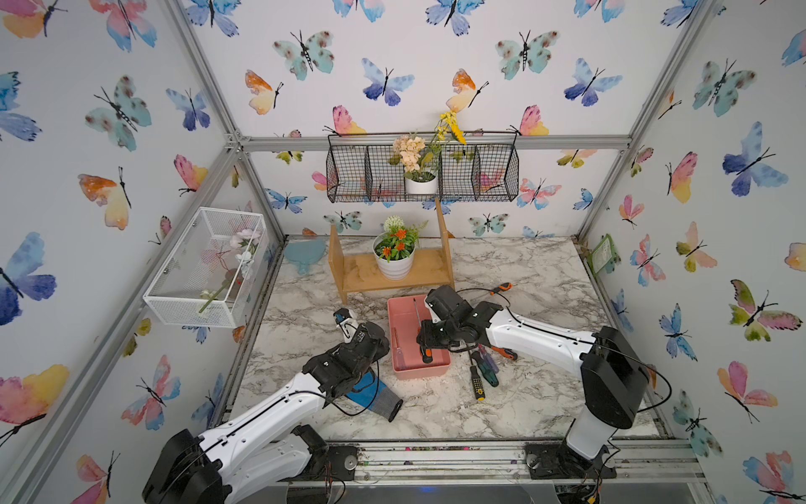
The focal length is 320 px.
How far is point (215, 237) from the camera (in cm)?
81.4
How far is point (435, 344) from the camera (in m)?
0.757
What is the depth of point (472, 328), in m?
0.617
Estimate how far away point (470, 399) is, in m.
0.852
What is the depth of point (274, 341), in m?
0.961
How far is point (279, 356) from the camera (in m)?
0.927
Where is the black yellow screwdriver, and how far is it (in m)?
(479, 387), 0.847 m
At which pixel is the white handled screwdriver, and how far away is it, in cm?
(399, 362), 90.6 cm
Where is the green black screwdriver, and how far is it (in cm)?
(486, 371), 87.0 cm
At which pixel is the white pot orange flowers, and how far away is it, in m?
(394, 248), 0.901 m
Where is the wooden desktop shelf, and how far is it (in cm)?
(431, 267), 104.9 cm
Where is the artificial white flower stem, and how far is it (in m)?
(245, 238), 0.769 m
